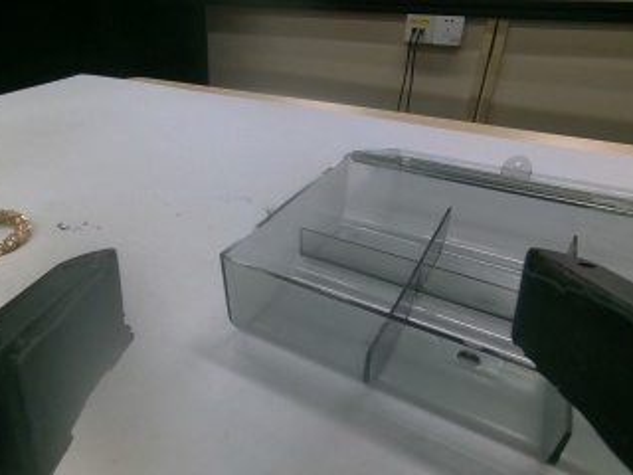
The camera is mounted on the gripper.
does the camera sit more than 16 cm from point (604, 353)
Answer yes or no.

no

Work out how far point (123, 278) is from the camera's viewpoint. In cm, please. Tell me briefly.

21.6 cm.

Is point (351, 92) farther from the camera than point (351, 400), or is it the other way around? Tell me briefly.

I think point (351, 92).

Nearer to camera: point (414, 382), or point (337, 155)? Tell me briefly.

Should be point (414, 382).

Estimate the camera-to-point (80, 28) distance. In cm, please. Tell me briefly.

Point (80, 28) sits about 98.7 cm away.

